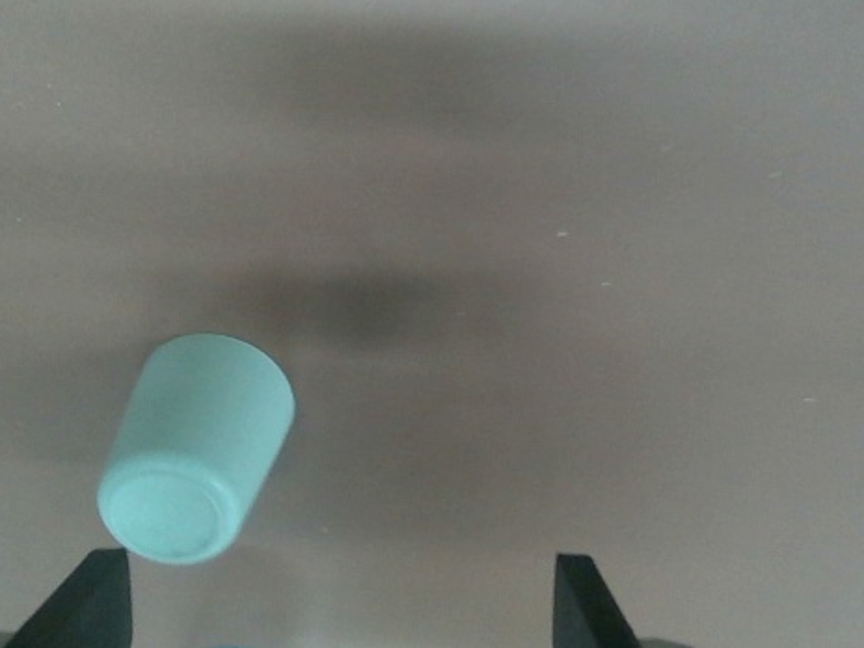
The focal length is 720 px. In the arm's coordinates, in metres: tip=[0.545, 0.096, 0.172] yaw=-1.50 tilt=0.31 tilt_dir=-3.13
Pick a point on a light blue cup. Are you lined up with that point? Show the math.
Light blue cup: pixel (209, 418)
Where the gripper would land: (376, 278)
Gap right in the picture ≈ -0.068 m
Gap up in the picture ≈ -0.041 m
Picture right, in the arm's axes = (cos(yaw), sin(yaw)) = (cos(-1.50), sin(-1.50)) = (0.071, -0.997)
Picture up, in the arm's axes = (-sin(yaw), cos(yaw)) = (0.997, 0.071)
Move = gap right * picture right + gap up * picture up = -0.068 * (0.071, -0.997) + (-0.041) * (0.997, 0.071) = (-0.046, 0.065) m
Target = tip + move = (0.545, 0.096) + (-0.046, 0.065) = (0.499, 0.161) m
Length of the move = sqrt((-0.046)^2 + 0.065^2) = 0.080 m
Lined up (within 0.02 m)? 0.080 >= 0.02, so no
